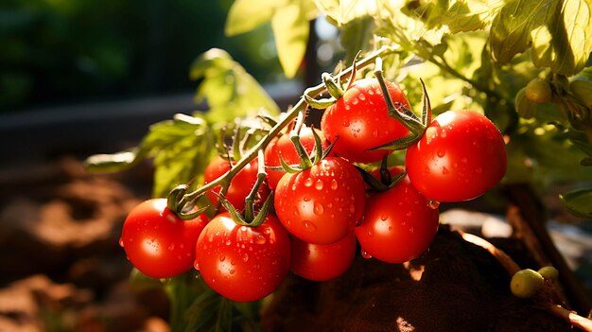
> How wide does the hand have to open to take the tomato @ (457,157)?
around 31 millimetres
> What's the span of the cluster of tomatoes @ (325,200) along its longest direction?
around 130 millimetres
